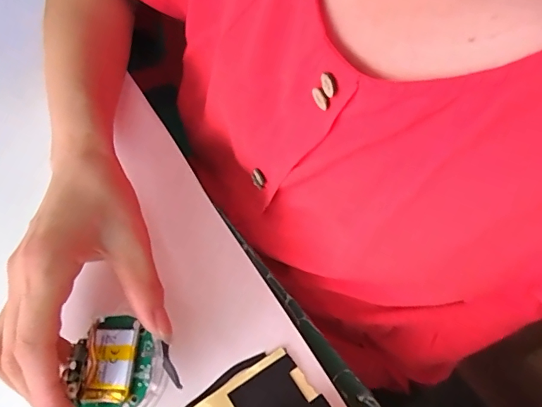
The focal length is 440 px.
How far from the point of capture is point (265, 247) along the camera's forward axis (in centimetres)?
32.7

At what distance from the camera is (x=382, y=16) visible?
199 mm

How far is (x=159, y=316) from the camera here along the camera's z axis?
9.31 inches

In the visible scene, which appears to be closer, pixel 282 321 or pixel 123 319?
pixel 123 319

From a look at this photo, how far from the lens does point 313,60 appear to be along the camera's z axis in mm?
228

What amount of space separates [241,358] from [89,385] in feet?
0.319

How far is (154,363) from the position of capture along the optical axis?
229mm

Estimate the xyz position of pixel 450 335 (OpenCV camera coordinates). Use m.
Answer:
(0.119, 0.089, 0.315)

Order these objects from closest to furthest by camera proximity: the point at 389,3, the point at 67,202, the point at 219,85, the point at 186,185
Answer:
the point at 389,3 < the point at 67,202 < the point at 219,85 < the point at 186,185

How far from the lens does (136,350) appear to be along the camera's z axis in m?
0.232

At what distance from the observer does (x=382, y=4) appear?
0.644ft

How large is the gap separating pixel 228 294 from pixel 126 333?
8.7 centimetres

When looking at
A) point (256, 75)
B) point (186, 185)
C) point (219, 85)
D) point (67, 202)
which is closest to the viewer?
point (67, 202)

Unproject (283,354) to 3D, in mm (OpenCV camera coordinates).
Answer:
(7, 96, 286)

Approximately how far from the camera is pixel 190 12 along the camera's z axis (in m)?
0.332

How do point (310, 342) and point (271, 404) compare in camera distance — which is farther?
point (310, 342)

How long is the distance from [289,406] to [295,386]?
12 millimetres

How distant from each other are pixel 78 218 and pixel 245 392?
0.474 ft

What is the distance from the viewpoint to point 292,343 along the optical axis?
291 mm

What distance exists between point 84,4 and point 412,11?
0.259 metres

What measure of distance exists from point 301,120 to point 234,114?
63mm

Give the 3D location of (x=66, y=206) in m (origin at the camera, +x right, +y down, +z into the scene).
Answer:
(-0.111, 0.002, 0.230)

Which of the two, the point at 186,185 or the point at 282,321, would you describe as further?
the point at 186,185
